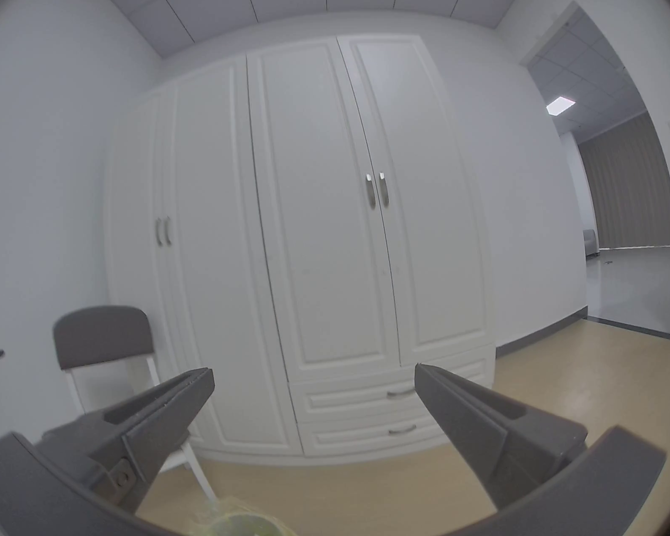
Prompt: Let me know the depth of the point at x=292, y=181. Measure in centimetres.
Response: From the viewpoint of this photo, the point at x=292, y=181 is 68.7 cm away.

Prompt: What's the z-distance of the point at x=409, y=193 from the camera, in centimetres?
Response: From the lens, the point at x=409, y=193 is about 70.2 cm away.

Prompt: Has the point at x=279, y=333 got more than 31 cm of space between it and the camera? Return a boolean.
Response: True

Prompt: How far does the camera sit from the point at x=456, y=177, in centimetres?
Response: The camera's distance to the point at x=456, y=177 comes out to 70.4 cm.

Prompt: Depth of the point at x=158, y=294 from the viewer, in centimetres?
Response: From the lens, the point at x=158, y=294 is about 68.6 cm away.

Prompt: Tell me the distance from the viewpoint to the point at x=263, y=91. Measure in centimetres.
Response: Looking through the camera, the point at x=263, y=91 is about 66.4 cm away.

Prompt: How far does the camera sit from the point at x=247, y=406, in centimetres?
Response: Looking through the camera, the point at x=247, y=406 is about 71.6 cm away.

